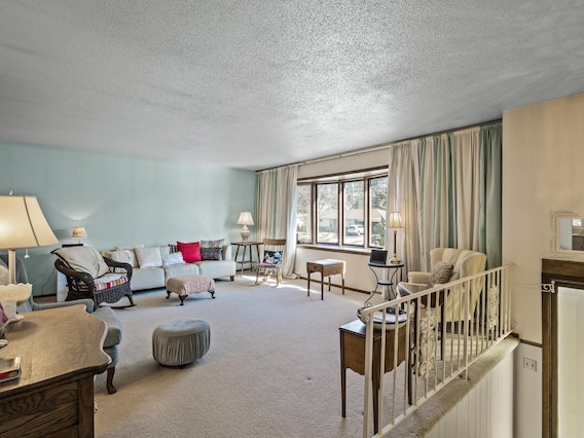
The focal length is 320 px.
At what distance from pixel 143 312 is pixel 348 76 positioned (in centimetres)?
428

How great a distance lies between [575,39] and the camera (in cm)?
200

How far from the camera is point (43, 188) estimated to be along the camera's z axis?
5690 mm

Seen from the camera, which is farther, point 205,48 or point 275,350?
point 275,350

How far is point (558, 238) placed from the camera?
3.06m

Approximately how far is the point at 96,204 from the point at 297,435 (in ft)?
19.0

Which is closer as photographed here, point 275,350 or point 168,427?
point 168,427

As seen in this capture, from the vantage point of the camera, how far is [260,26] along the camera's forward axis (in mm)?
2007

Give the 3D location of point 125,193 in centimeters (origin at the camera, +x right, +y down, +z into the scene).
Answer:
(-329, -50, 652)

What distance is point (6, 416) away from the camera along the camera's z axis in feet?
3.55

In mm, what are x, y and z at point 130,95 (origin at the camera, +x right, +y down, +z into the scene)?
(-1584, -1217, 3213)

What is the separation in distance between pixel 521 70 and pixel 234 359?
3590 millimetres

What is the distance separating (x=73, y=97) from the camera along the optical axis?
10.9 ft

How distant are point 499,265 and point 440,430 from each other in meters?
2.22

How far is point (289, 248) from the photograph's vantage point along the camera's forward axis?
7174 mm

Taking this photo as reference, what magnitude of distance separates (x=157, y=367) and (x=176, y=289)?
220 cm

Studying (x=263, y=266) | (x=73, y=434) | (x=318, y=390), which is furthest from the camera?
(x=263, y=266)

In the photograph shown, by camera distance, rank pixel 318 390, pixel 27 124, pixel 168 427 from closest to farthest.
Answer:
pixel 168 427
pixel 318 390
pixel 27 124

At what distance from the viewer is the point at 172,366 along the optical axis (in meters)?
3.05

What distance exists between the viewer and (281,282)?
6662mm

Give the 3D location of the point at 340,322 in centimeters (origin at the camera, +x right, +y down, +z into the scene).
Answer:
(65, 137, 420)

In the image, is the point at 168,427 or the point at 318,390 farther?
the point at 318,390

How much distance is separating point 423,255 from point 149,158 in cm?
557
